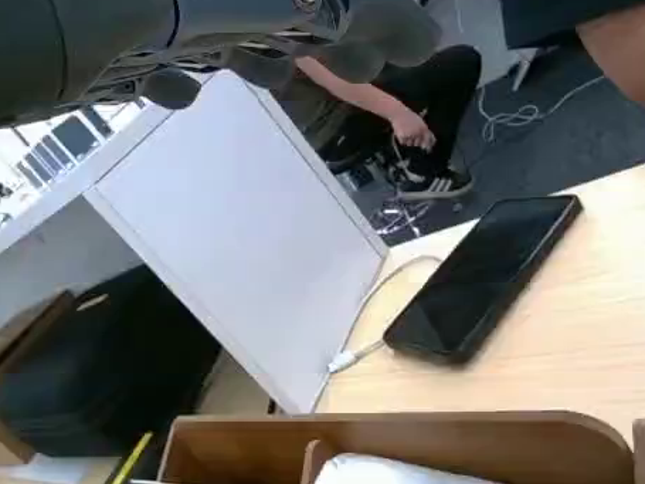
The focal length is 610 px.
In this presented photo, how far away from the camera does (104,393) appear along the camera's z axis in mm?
513

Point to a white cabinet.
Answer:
(224, 239)

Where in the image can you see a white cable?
[345,361]

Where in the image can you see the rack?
(451,437)

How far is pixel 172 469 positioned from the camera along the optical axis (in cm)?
25.3

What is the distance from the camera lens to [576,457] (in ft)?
0.474

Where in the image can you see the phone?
[486, 277]

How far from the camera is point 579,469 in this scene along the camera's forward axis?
5.79 inches
